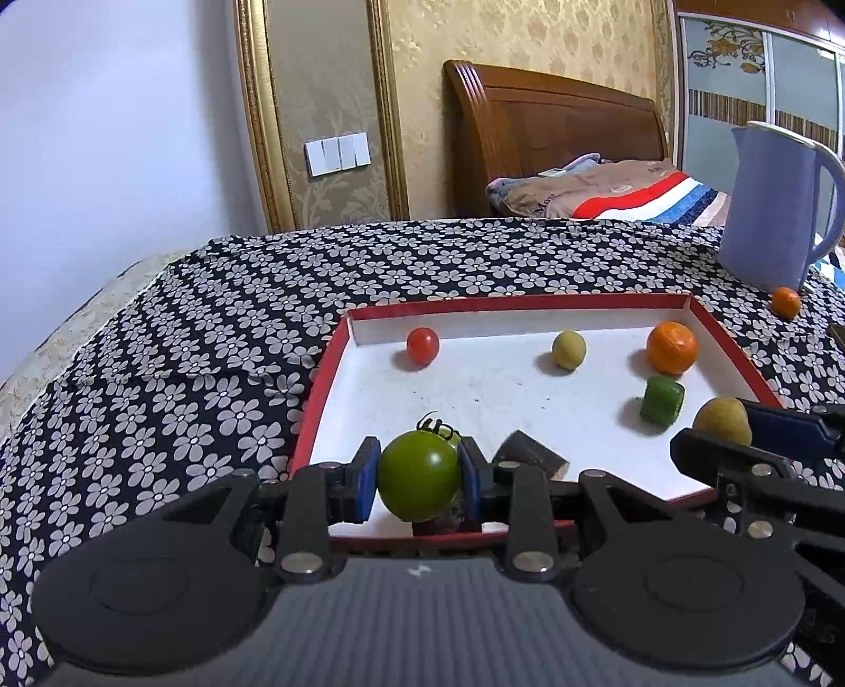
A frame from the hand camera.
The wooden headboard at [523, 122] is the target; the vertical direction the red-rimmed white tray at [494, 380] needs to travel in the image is up.
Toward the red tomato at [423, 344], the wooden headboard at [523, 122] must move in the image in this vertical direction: down.
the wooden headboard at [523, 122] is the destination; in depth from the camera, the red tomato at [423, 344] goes farther
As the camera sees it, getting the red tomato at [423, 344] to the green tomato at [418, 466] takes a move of 0.4 cm to the left, 4.4 cm down and 16.8 cm back.
